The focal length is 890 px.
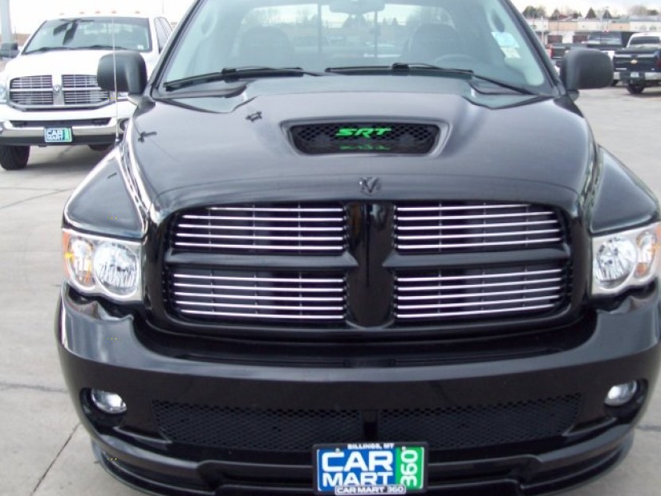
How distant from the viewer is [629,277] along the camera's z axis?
2.71 m

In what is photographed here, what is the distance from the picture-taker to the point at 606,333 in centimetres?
256

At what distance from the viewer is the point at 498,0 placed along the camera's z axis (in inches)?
170

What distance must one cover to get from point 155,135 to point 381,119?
78cm

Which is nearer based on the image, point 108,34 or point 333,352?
point 333,352

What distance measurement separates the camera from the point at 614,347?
2.55m

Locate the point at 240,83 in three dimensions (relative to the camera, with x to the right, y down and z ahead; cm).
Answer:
(-37, -67, 362)

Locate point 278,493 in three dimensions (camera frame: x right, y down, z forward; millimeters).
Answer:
(-148, 703, 2543)

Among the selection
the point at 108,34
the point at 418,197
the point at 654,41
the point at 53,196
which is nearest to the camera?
the point at 418,197

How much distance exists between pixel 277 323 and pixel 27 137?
8781 millimetres

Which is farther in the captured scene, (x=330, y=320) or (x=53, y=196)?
(x=53, y=196)

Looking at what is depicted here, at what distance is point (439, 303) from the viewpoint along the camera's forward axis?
8.30 feet

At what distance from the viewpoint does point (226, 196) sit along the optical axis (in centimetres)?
249

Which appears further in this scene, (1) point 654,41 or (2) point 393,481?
(1) point 654,41

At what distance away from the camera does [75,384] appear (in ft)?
8.72

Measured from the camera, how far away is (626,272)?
2.70 metres

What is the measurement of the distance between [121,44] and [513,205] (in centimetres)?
1000

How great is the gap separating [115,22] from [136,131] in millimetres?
9099

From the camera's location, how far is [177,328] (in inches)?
102

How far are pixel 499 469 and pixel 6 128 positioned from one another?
9256 mm

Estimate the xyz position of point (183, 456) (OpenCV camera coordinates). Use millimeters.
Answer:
(-421, 596, 2555)

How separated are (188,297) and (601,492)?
1691 millimetres

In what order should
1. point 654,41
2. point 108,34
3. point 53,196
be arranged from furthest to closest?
point 654,41 → point 108,34 → point 53,196
